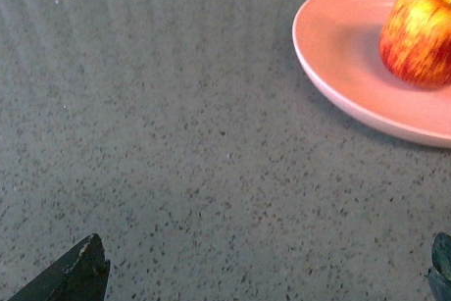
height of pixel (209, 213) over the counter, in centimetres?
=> 0.0 cm.
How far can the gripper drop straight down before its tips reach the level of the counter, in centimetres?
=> 10.1 cm.
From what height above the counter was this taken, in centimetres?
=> 19.3 cm.
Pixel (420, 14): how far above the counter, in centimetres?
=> 6.1 cm.
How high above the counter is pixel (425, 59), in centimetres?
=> 3.9 cm.
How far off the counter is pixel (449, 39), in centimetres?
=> 5.4 cm.
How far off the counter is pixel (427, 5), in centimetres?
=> 6.5 cm.
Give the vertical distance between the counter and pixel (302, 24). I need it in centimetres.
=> 2.6 cm.
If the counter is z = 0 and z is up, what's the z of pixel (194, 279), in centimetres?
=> 0.0 cm.
